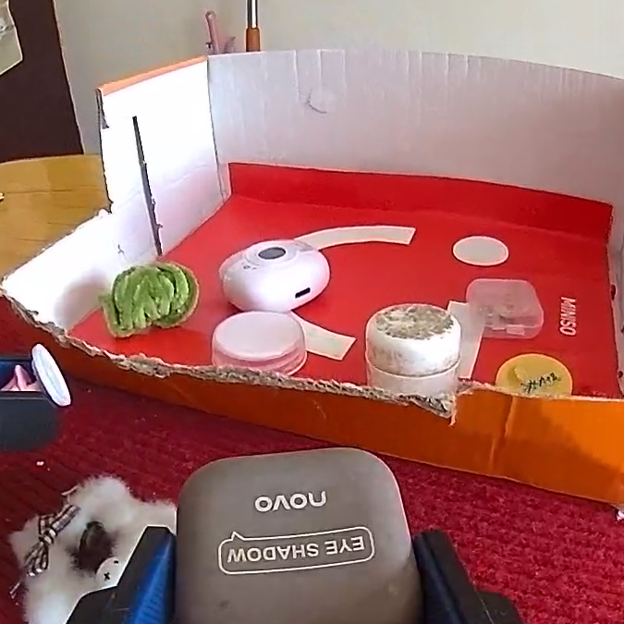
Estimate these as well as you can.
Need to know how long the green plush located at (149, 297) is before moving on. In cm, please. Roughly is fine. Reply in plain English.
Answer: Judging from the image, the green plush located at (149, 297) is about 4 centimetres long.
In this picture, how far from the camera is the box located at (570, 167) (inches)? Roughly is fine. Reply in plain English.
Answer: The z-distance from the camera to the box located at (570, 167) is 11 inches.
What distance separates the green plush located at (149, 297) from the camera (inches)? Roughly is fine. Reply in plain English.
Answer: In camera coordinates, the green plush located at (149, 297) has a depth of 10 inches.
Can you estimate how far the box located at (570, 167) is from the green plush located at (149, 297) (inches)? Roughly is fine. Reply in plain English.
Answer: The direct distance between the green plush located at (149, 297) and the box located at (570, 167) works out to 10 inches.
